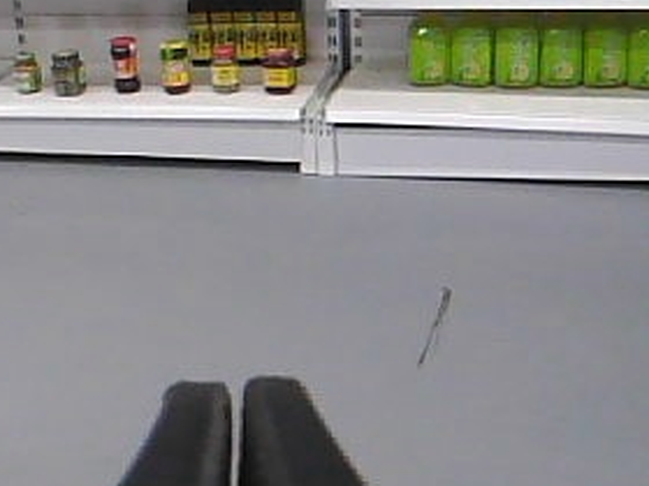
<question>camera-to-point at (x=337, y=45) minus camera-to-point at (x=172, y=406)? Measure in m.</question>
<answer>2.83</answer>
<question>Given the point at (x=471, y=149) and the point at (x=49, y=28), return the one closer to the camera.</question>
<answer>point at (x=471, y=149)</answer>
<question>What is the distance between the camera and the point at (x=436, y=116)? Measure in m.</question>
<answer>2.58</answer>
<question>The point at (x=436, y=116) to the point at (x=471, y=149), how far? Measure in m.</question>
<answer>0.11</answer>
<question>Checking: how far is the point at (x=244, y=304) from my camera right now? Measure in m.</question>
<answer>2.13</answer>
